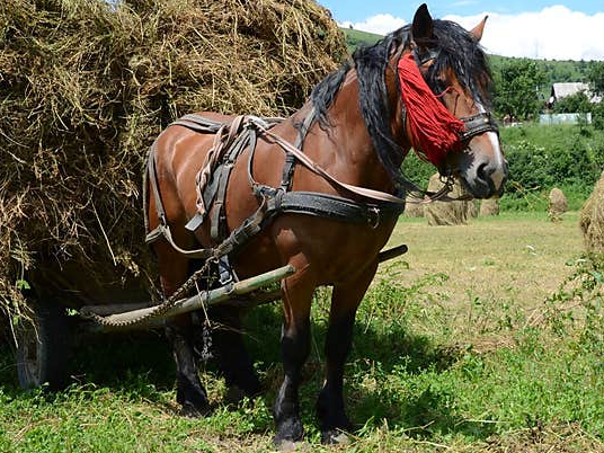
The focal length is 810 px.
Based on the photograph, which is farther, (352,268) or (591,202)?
(591,202)

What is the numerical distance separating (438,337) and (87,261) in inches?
115

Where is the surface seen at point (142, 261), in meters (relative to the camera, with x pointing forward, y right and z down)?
(5.55, -1.09, 0.24)

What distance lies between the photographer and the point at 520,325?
6754mm

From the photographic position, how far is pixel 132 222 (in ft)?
17.9

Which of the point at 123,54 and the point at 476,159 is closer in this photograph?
the point at 476,159

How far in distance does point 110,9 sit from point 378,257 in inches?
96.4

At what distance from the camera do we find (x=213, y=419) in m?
4.84

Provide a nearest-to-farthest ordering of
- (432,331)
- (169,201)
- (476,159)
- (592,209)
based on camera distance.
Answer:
(476,159) → (169,201) → (432,331) → (592,209)

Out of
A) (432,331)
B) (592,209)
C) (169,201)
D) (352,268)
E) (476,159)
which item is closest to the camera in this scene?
(476,159)

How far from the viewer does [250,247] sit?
441 cm

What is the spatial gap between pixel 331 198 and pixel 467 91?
0.82 meters

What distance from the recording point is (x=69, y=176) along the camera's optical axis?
5056 millimetres

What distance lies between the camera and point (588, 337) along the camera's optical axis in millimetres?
5858

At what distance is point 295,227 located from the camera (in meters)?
4.03

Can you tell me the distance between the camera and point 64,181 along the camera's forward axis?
16.6ft

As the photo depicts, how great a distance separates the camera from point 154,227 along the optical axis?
5.21 meters

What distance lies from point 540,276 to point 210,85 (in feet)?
21.6

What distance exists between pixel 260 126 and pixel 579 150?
102ft

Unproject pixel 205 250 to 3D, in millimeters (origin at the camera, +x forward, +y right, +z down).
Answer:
(4734, -560, 142)

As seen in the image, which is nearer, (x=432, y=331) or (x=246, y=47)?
(x=246, y=47)

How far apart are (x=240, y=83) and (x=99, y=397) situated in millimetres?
2297

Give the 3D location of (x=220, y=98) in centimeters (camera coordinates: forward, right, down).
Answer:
(555, -55, -87)
